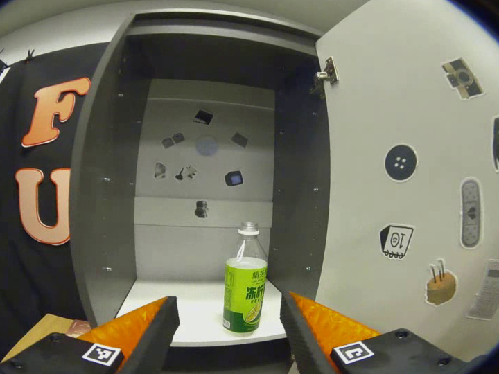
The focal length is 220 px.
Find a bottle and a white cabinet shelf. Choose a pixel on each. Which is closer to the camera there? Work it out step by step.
Bottle: at (244, 288), depth: about 27.9 cm
White cabinet shelf: at (195, 312), depth: about 35.8 cm
Depths: 27.9 < 35.8
Answer: bottle
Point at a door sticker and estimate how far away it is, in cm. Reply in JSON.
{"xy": [396, 241], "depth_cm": 18.7}
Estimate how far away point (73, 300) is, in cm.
61.1
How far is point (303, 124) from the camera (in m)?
0.42
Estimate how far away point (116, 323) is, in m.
0.09
